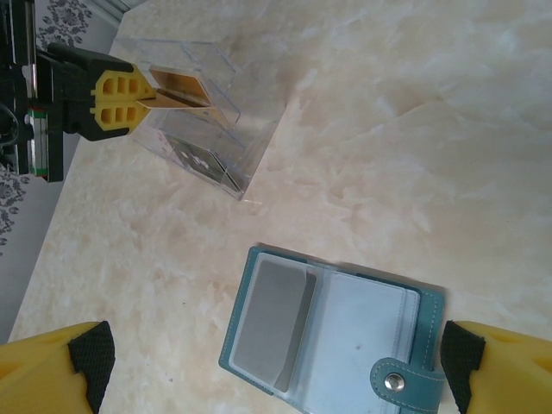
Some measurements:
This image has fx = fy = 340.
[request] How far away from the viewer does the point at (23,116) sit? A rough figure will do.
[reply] Close to 19 centimetres.
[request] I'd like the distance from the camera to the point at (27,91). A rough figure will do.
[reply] Its depth is about 18 centimetres.
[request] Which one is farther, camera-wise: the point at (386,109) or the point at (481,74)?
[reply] That's the point at (386,109).
